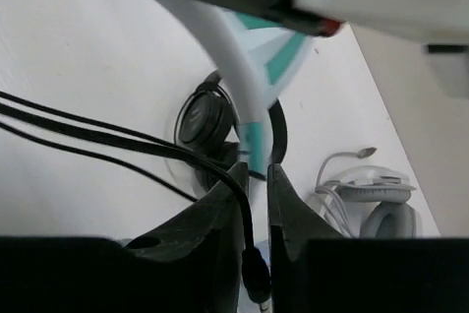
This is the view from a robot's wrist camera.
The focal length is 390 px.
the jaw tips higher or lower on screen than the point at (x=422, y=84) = lower
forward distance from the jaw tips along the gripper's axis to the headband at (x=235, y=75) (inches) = 1.7
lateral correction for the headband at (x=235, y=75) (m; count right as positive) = -0.010
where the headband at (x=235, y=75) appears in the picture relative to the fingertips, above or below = above
